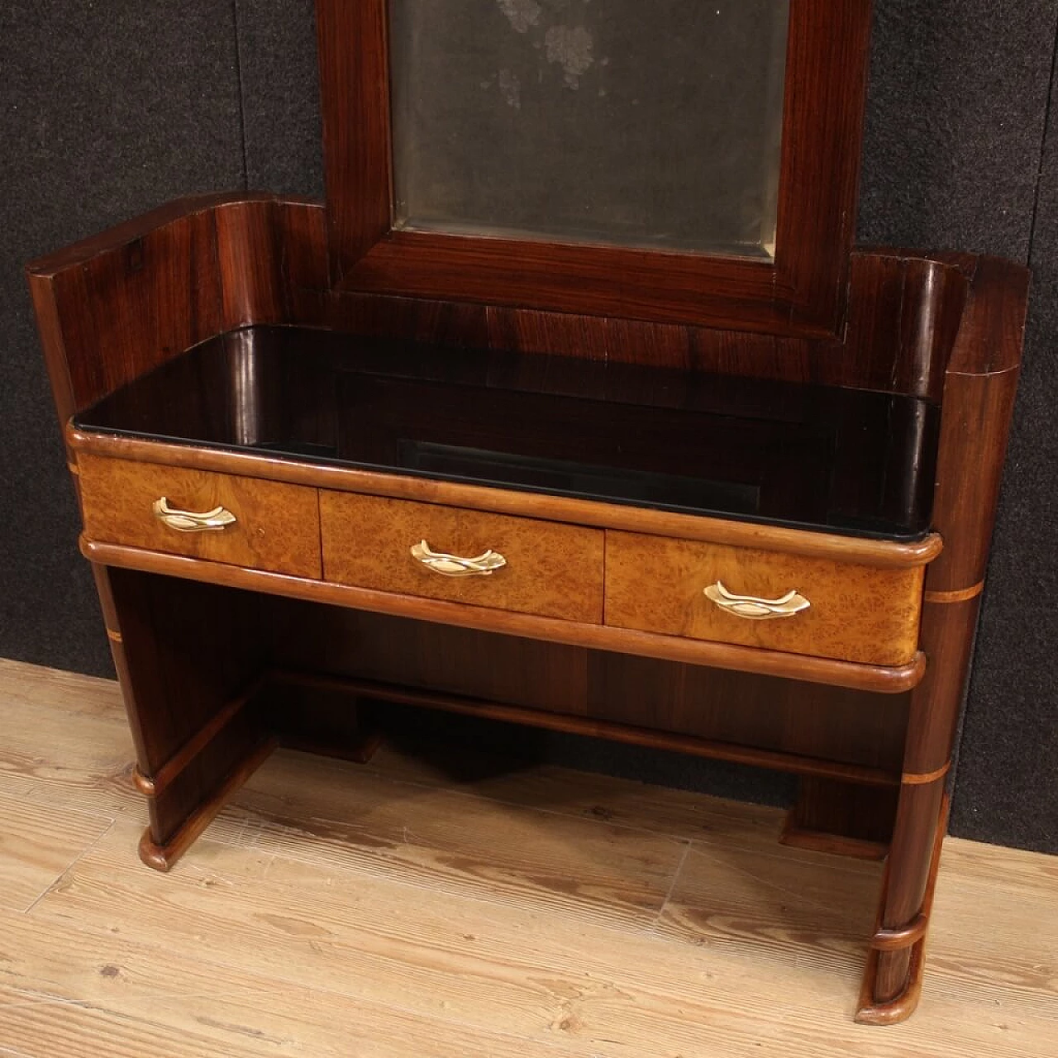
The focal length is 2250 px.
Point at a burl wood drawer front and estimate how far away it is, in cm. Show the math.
Position in the image: (816, 630)
Endpoints: (607, 575), (917, 620)
Apparent size = √((917 − 607)² + (620 − 575)²) = 313 px
Real size ≈ 35.0 cm
Distance from the camera = focal length × real size / apparent size = 2250 × 35.0 / 313 = 251.6 cm
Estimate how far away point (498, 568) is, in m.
2.585
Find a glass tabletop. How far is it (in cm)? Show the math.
Position in the image: (550, 429)
Endpoints: (87, 410), (931, 467)
Apparent size = √((931 − 87)² + (467 − 410)²) = 846 px
Real size ≈ 101.1 cm
Distance from the camera = focal length × real size / apparent size = 2250 × 101.1 / 846 = 268.9 cm
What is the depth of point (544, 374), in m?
2.827
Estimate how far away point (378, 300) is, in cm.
294.3
